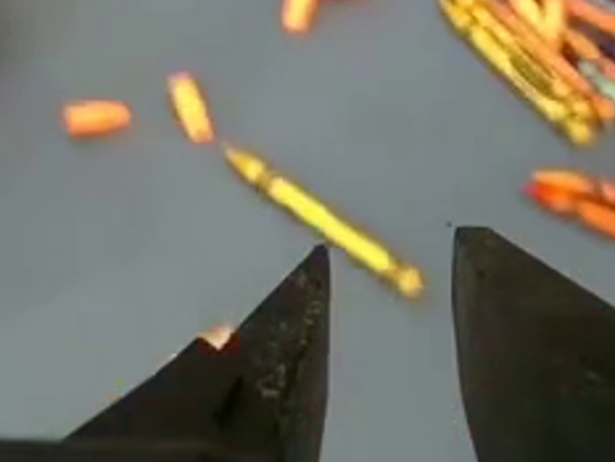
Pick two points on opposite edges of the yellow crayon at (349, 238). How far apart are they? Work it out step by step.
Physical size ≈ 9.2 cm
Opposite edges: (224, 148), (421, 290)
Size in the image = √((421 − 224)² + (290 − 148)²) = 243 px
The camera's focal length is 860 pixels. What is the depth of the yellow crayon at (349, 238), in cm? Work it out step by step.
Distance = focal length × physical size / size in the image = 860 × 9.2 / 243 = 32.6 cm
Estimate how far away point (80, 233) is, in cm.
31.4
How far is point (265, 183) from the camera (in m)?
0.325
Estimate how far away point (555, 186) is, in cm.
32.6
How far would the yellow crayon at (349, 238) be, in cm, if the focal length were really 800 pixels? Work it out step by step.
Distance = focal length × physical size / size in the image = 800 × 9.2 / 243 = 30.3 cm
